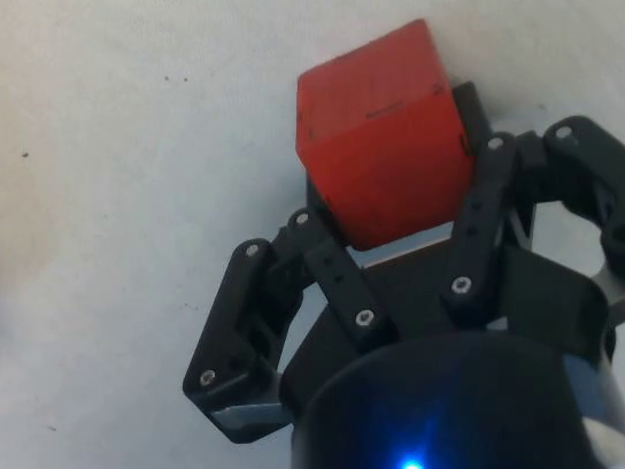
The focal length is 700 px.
Would the surface at (285, 116) be more than 19 inches from the camera in this shot? (Y/N)
N
Say whether the surface at (91, 385) is located less than 18 inches from the camera that shot this. (Y/N)
Y
Quick one: depth of the surface at (137, 197), in inches? Roughly is fine.
11 inches
